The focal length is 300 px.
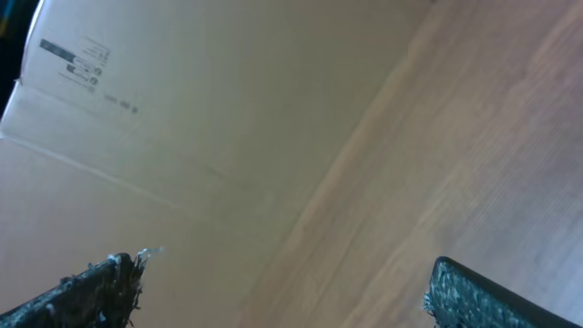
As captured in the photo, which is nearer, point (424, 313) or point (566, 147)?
point (566, 147)

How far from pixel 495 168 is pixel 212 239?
706 millimetres

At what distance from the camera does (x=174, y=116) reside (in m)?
0.732

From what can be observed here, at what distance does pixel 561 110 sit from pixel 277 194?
626 mm

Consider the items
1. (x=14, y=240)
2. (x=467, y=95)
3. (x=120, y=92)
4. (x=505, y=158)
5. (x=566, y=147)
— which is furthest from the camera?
(x=14, y=240)

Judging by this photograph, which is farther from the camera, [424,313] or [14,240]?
[14,240]

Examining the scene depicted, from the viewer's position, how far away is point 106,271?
80 millimetres

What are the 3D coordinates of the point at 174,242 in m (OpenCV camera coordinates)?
(-0.324, 0.228, 0.835)

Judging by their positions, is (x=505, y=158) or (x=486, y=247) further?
(x=505, y=158)

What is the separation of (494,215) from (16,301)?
113.9 cm

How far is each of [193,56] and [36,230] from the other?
1.990 ft

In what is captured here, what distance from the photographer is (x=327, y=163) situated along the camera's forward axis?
839 mm

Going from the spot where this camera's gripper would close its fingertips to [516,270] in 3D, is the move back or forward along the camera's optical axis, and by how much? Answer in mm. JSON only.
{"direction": "forward", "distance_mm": 237}

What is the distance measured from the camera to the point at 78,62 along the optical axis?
66.0 centimetres

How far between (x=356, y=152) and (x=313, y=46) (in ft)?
0.944

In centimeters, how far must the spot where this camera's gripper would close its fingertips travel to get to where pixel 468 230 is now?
39.8

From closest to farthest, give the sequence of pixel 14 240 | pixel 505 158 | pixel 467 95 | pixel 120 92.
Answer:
pixel 505 158
pixel 467 95
pixel 120 92
pixel 14 240

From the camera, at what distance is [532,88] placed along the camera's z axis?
0.410 meters

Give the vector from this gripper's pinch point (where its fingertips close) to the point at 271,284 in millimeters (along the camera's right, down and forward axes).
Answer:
(-48, 311, 741)

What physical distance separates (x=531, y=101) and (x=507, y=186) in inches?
5.02

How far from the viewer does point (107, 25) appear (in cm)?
64.7

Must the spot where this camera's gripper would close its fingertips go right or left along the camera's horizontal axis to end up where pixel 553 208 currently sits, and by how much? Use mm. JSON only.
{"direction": "right", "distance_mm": 297}

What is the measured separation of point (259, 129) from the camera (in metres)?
0.779

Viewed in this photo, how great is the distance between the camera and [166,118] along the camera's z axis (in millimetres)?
730

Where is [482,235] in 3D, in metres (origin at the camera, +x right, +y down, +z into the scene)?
(0.253, 0.095, 0.383)

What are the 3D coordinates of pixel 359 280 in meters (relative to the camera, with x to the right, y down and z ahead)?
(0.130, 0.217, 0.543)

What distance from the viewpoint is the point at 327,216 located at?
0.736 metres
